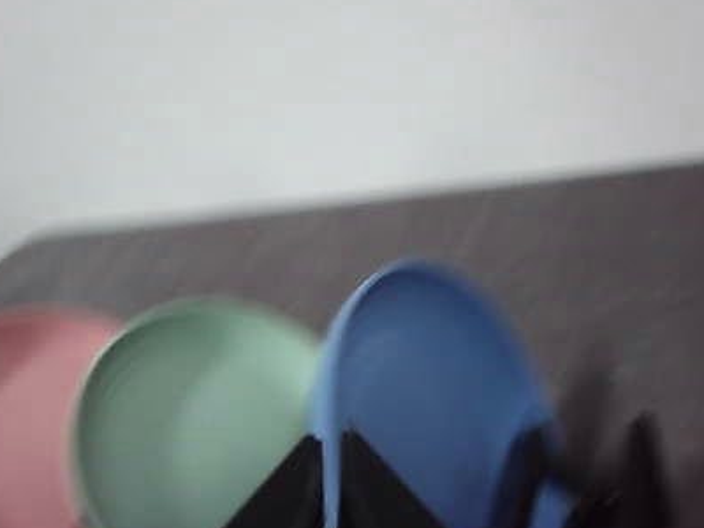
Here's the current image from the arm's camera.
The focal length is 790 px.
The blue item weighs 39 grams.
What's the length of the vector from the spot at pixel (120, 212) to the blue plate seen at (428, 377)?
In the real scene, the spot at pixel (120, 212) and the blue plate seen at (428, 377) are separated by 0.716 m, point to point.
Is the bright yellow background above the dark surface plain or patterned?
It's plain, but whitish, not yellow.
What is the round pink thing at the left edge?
It looks like a pink plate or shallow dish.
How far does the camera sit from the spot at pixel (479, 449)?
The spot at pixel (479, 449) appears at a camera distance of 0.422 m.
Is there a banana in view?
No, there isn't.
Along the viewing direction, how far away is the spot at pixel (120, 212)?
Measured from the camera, the spot at pixel (120, 212) is 1.019 m away.
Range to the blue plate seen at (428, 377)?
Measured from the camera, the blue plate seen at (428, 377) is 0.399 m away.
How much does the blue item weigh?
The blue item weighs 39 grams.
